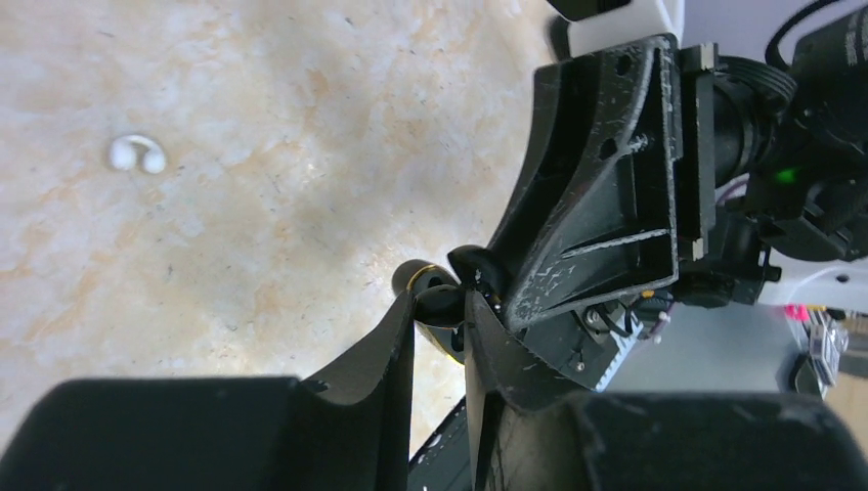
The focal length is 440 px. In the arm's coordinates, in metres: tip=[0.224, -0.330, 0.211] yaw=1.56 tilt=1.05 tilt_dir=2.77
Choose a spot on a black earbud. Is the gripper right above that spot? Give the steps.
Black earbud: at (442, 299)
Where the gripper would land: (441, 302)
Offset right in the picture ≈ 0.000 m
Offset up in the picture ≈ 0.001 m
Picture right, in the arm's axes = (cos(yaw), sin(yaw)) = (cos(1.56), sin(1.56)) = (0.011, 1.000)
Picture up, in the arm's axes = (-sin(yaw), cos(yaw)) = (-1.000, 0.011)
Move = offset right * picture right + offset up * picture up = 0.000 * (0.011, 1.000) + 0.001 * (-1.000, 0.011) = (-0.001, 0.000) m
New position = tip + move = (0.224, -0.330) + (-0.001, 0.000) = (0.223, -0.330) m
Distance to move = sqrt((-0.001)^2 + 0.000^2) = 0.001 m
Lined up (within 0.02 m)? 0.001 < 0.02, so yes
